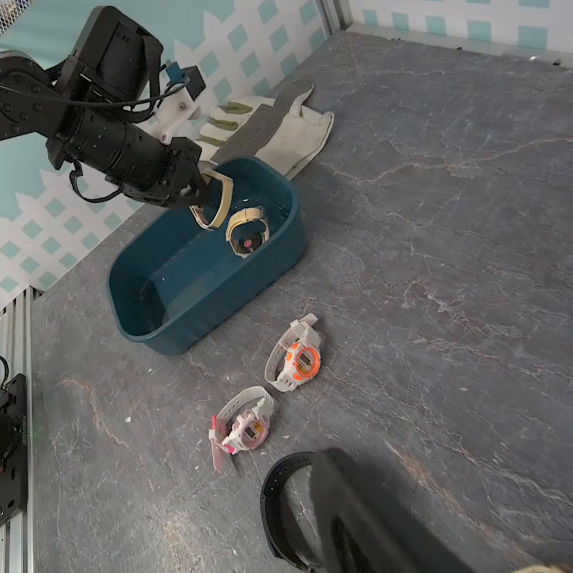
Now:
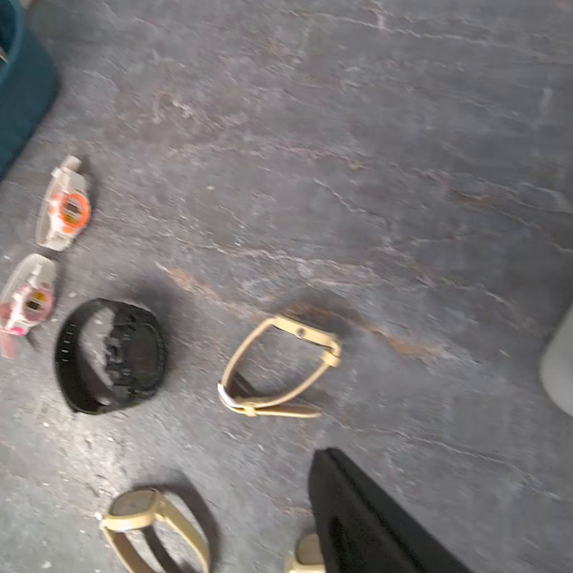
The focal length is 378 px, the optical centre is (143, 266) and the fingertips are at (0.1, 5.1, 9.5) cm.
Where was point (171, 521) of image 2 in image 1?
out of view
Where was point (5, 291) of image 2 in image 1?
[225, 409]
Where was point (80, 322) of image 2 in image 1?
[293, 467]
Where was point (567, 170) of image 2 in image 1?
out of view
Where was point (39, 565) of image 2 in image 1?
out of view
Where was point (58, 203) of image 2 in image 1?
[295, 352]
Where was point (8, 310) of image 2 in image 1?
[227, 428]
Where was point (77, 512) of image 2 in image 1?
out of view
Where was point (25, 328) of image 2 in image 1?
[235, 449]
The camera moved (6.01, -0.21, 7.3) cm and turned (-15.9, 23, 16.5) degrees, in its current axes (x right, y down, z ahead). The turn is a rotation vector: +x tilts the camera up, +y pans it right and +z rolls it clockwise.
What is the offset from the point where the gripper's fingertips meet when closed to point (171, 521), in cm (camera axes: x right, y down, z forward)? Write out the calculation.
Same point in image 1: out of view, so can't triangulate
Estimated depth ≈ 22.5 cm
Right of the camera ≈ 1.7 cm
Down from the camera ≈ 14.2 cm
From the fingertips = (right, down, depth) - fingertips = (1.7, 14.2, 22.5) - (0.1, 5.1, 9.5) = (1.6, 9.1, 13.0) cm
Between the fingers? no
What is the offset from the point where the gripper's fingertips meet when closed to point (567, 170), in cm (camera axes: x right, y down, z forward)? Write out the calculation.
Same point in image 1: out of view, so can't triangulate
Estimated depth ≈ 20.2 cm
Right of the camera ≈ 22.8 cm
Down from the camera ≈ -4.8 cm
From the fingertips = (right, down, depth) - fingertips = (22.8, -4.8, 20.2) - (0.1, 5.1, 9.5) = (22.7, -9.9, 10.7) cm
Between the fingers? no
